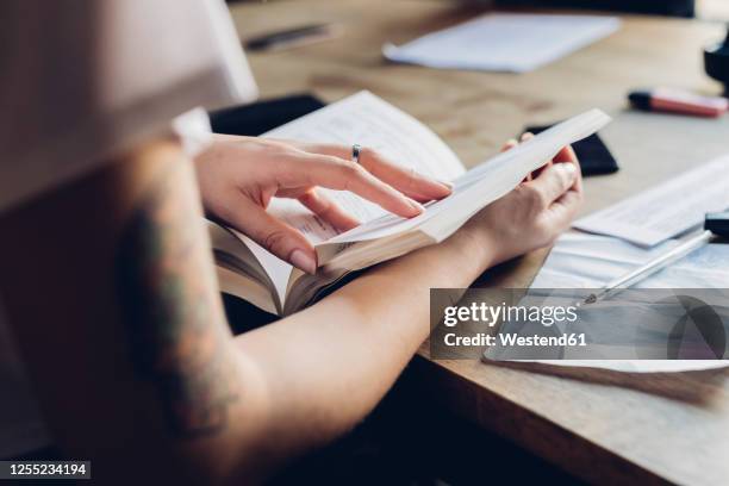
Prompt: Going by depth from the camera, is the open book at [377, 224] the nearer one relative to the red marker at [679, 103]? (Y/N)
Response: Y.

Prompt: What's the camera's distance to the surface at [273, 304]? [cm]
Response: 77.2cm.

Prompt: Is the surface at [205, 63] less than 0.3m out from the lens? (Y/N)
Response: N.

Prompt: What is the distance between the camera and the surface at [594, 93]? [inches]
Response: 45.0in.

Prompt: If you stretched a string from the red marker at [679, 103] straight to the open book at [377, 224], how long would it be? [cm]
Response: 39.4cm.

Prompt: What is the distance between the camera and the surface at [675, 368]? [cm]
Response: 68.8cm.

